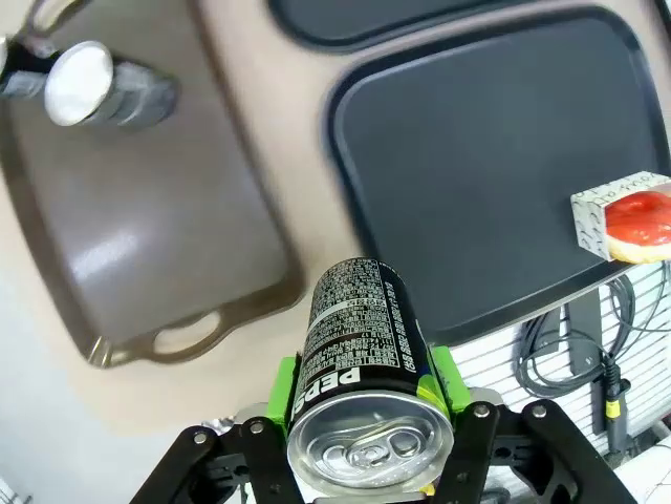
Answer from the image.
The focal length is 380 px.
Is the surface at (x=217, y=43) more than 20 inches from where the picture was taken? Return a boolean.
false
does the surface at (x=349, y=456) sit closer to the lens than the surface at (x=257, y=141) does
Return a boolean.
true
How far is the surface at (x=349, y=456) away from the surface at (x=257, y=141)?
10.7 inches
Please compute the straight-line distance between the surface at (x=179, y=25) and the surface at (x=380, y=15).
6.9 inches
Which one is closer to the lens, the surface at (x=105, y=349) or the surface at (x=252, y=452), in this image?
the surface at (x=252, y=452)
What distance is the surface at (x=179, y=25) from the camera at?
10.4 inches
